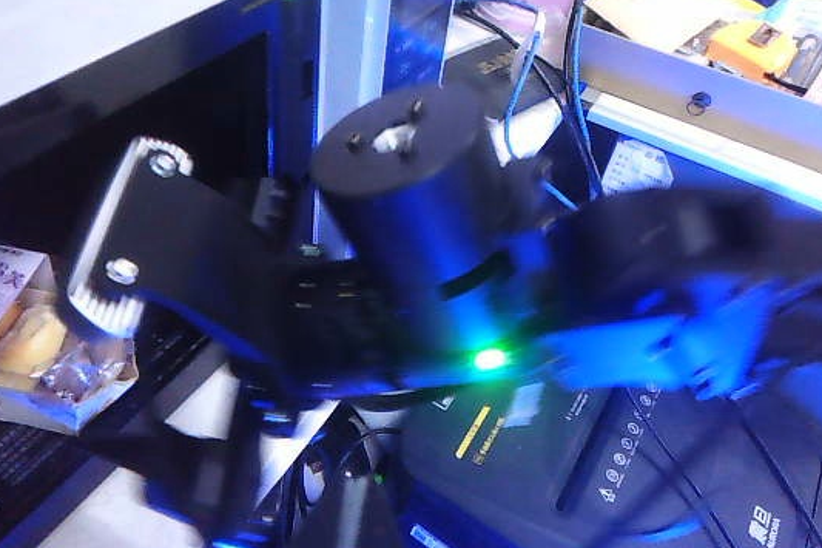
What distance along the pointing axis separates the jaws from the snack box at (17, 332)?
~20 cm
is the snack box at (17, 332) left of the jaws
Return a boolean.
true
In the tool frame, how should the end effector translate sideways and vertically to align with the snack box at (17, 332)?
left: 19 cm and down: 14 cm
